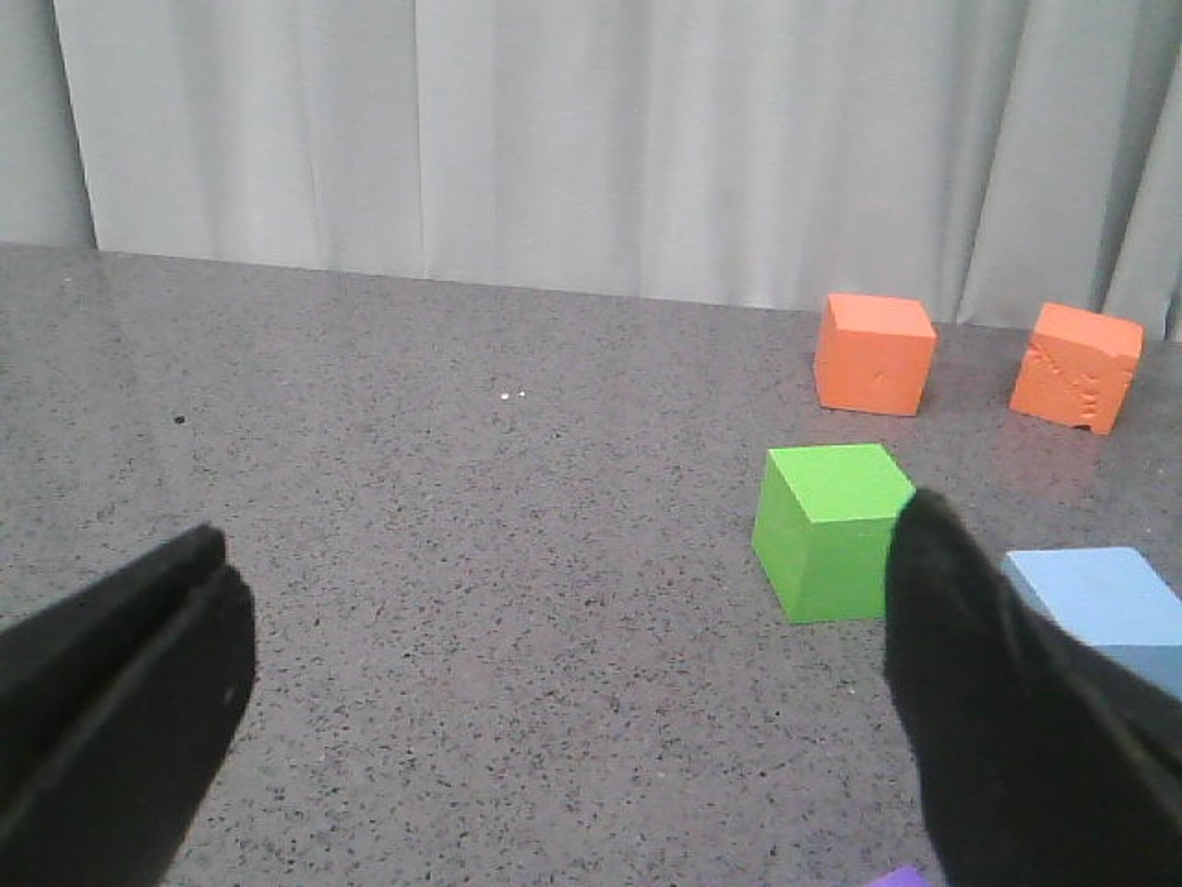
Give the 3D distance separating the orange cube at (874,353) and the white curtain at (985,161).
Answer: 21.1 cm
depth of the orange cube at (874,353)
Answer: 58.6 cm
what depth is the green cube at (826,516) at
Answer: 40.8 cm
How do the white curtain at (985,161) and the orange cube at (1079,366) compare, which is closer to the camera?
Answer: the orange cube
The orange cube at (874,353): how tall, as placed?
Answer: 6.1 cm
